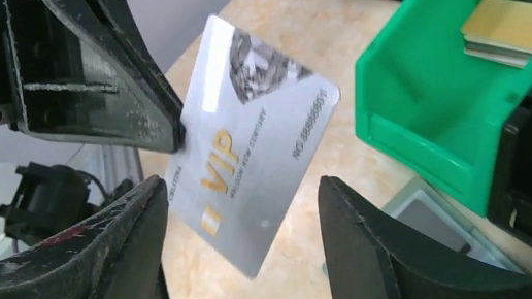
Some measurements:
From the viewpoint of the camera, is the green bin @ (x=437, y=99) to the right or left of the card?

Right

fingertips past the green bin @ (x=437, y=99) after moving the gripper 7 cm forward? Reply YES or NO.

NO

Does sliding the green bin @ (x=437, y=99) across to the card bring it closer to the camera or take it farther from the camera?

Closer

